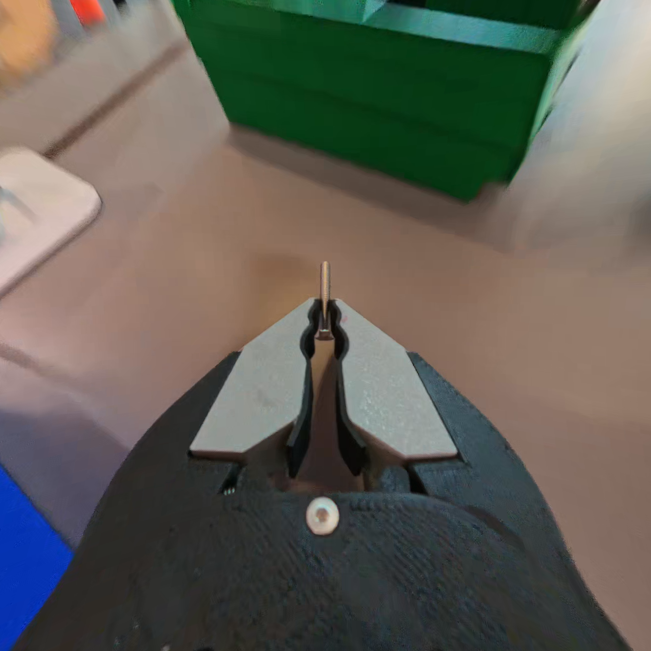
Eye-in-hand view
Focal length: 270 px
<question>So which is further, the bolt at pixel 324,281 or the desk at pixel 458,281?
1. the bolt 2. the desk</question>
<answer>2</answer>
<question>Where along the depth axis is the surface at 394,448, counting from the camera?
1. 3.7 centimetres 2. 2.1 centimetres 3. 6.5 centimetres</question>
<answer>3</answer>
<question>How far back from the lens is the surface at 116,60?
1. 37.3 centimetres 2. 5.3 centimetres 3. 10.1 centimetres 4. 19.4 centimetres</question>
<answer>1</answer>
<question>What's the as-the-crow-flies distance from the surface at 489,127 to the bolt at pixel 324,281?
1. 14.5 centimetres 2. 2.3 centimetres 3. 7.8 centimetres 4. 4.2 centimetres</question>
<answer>1</answer>
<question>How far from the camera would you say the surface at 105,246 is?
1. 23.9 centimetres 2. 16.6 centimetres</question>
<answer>1</answer>
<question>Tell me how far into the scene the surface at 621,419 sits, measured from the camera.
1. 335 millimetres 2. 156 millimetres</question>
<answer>2</answer>
